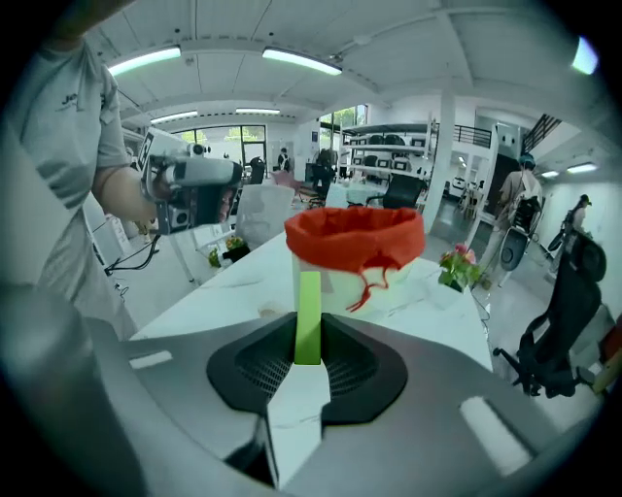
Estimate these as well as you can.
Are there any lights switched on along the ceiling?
Yes, several long ceiling lights are on.
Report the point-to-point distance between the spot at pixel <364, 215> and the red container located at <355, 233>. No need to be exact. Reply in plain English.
It comes to 162 millimetres.
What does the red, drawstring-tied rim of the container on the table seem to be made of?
It seems to be made of fabric.
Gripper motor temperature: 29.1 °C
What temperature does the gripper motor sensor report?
29.1 °C
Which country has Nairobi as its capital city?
Kenya
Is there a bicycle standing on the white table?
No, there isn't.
